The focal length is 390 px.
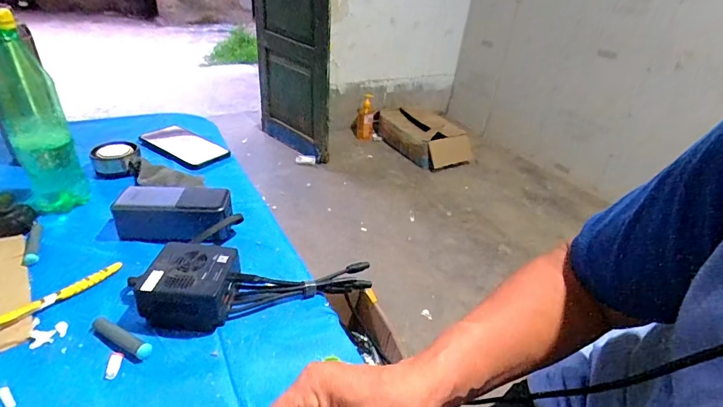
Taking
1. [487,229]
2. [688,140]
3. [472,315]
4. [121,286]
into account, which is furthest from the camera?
[688,140]

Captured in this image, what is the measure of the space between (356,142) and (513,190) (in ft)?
2.729

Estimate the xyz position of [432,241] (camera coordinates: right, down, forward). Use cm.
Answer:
(26.5, 14.2, 144.6)

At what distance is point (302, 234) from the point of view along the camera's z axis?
58.60 inches

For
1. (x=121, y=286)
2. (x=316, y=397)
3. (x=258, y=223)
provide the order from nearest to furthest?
(x=316, y=397)
(x=121, y=286)
(x=258, y=223)

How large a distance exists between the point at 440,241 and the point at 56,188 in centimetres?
117.6

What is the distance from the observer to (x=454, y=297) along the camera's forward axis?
4.243 feet

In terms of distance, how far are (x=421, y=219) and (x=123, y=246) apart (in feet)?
3.999

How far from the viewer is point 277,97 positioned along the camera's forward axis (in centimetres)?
207.1

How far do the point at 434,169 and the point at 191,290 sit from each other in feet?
5.549

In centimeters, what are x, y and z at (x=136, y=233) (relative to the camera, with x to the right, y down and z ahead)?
(-27.5, 3.7, 47.7)

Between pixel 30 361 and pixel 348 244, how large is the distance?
3.820 ft

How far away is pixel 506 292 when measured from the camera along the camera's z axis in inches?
13.89

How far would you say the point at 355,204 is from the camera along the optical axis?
166.0cm

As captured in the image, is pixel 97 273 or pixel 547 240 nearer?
pixel 97 273

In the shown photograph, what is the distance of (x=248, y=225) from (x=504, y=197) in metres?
1.425

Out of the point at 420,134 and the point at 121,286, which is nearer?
the point at 121,286

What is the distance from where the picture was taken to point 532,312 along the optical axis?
33.3cm

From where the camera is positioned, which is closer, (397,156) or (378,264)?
(378,264)

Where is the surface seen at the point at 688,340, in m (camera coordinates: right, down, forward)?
(0.212, 0.089, 0.253)

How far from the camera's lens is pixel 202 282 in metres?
0.375

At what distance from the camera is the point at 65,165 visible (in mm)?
505

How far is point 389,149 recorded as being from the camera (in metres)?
2.067
